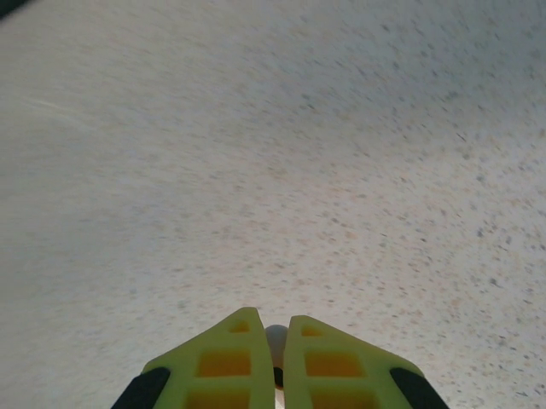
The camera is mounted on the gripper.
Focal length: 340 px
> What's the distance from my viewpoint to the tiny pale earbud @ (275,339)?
7.8 centimetres
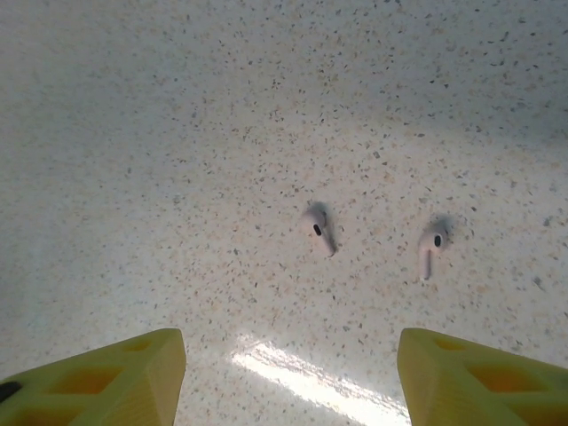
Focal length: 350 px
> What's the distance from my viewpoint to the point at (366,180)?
22.2 centimetres
